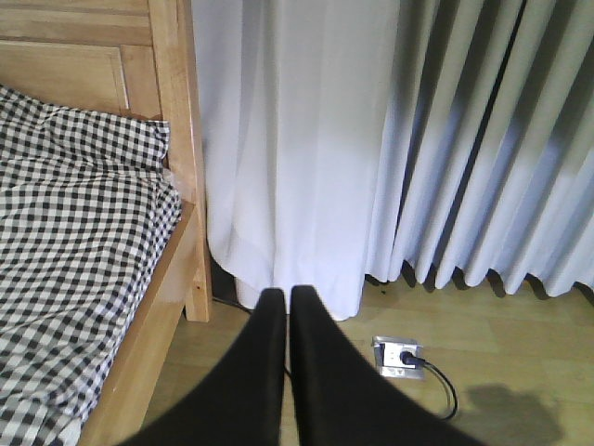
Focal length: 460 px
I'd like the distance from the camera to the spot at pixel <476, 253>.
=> around 134.5 centimetres
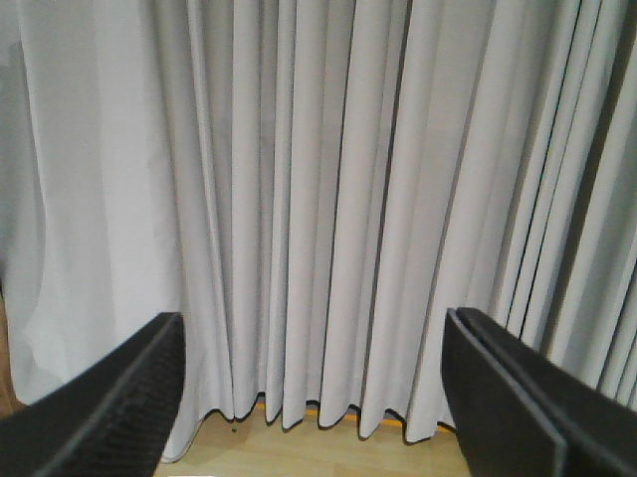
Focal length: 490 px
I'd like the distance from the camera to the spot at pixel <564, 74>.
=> around 95.0 centimetres
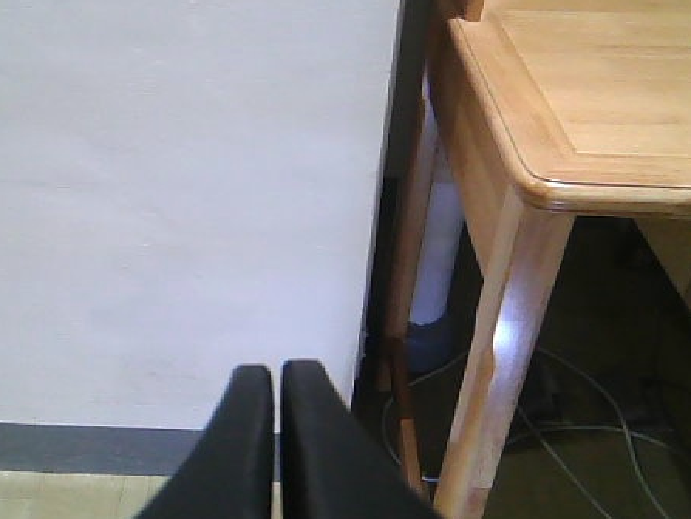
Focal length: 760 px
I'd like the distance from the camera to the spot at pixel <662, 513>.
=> around 124.4 centimetres
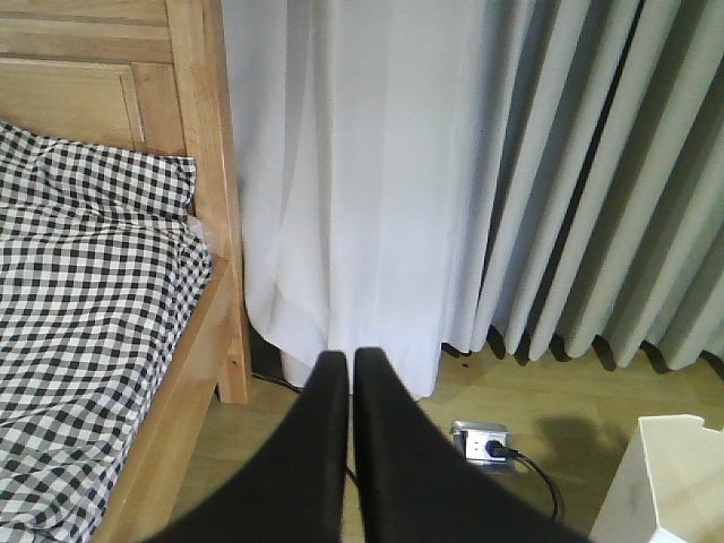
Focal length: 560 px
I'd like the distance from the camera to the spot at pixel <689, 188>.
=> around 112.0 centimetres
